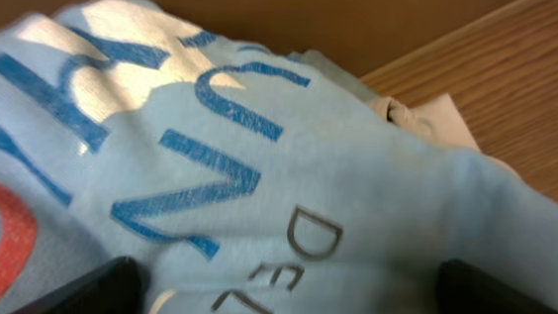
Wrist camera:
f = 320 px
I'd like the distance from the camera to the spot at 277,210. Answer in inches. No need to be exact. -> The spot at 277,210 sits 4in from the camera.
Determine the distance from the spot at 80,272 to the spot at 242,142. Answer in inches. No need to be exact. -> Between the spot at 80,272 and the spot at 242,142, the distance is 2in.
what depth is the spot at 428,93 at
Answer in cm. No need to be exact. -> Relative to the camera, the spot at 428,93 sits at a depth of 24cm.
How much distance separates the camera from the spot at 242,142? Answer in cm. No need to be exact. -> The camera sees the spot at 242,142 at a depth of 10cm.
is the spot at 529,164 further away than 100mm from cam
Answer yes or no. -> yes
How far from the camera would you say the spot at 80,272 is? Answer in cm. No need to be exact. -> The spot at 80,272 has a depth from the camera of 9cm.
